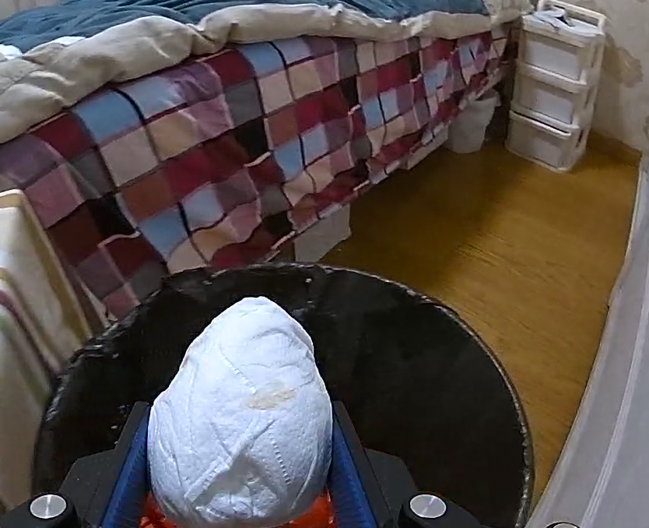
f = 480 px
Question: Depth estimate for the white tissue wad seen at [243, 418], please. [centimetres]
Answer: 9.1 cm.

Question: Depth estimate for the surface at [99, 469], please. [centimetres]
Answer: 8.0 cm.

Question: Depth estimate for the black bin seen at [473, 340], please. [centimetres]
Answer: 27.9 cm.

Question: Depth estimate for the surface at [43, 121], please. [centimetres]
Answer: 44.3 cm.

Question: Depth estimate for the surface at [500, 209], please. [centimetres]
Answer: 139.3 cm.

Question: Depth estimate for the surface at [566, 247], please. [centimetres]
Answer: 126.9 cm.

